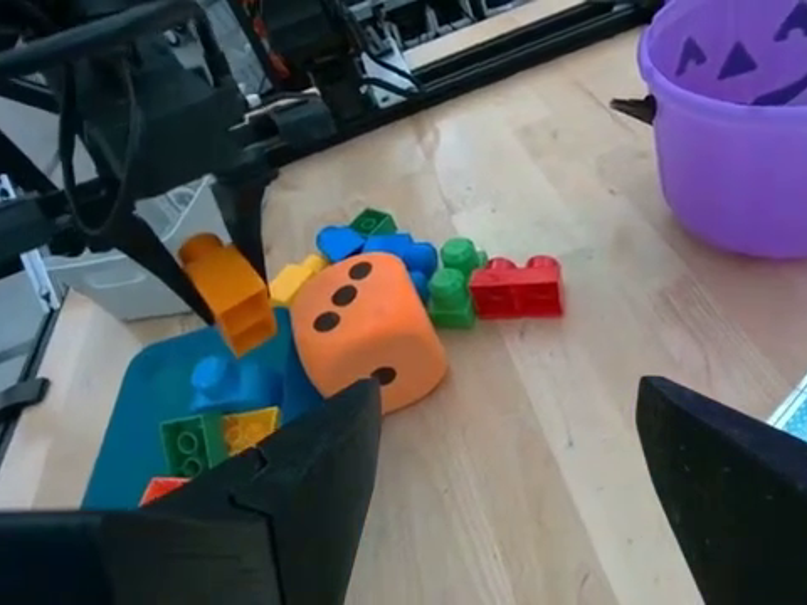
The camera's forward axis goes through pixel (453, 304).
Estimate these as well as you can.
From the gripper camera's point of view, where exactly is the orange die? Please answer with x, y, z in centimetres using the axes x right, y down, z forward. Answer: (-5.3, 1.3, 31.9)
